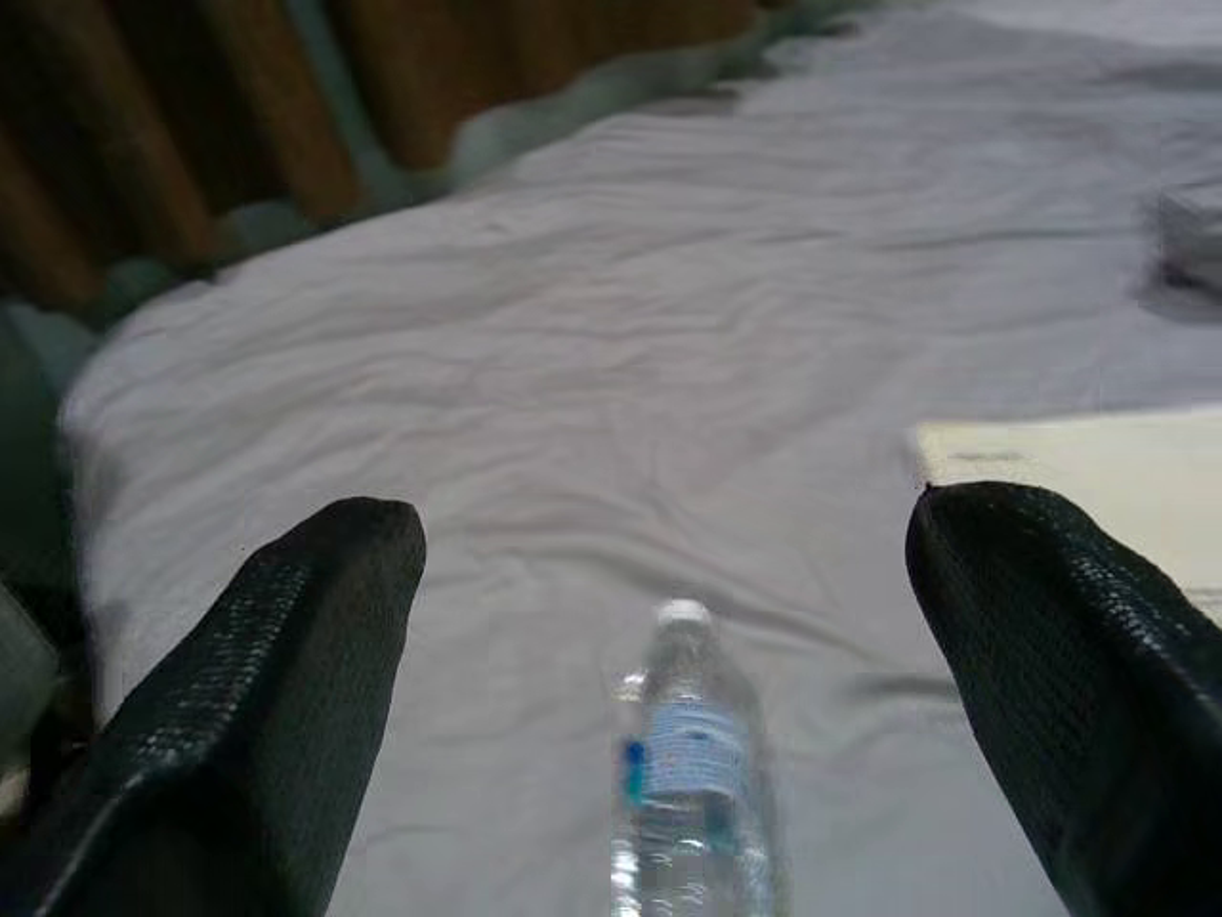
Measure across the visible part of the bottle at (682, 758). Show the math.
True span ≈ 6.9 cm
Endpoints: (619, 758), (764, 758)
Span in pixels = 764 - 619 = 145 px
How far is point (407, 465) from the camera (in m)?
0.583
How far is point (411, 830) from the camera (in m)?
0.361
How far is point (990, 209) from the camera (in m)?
0.777
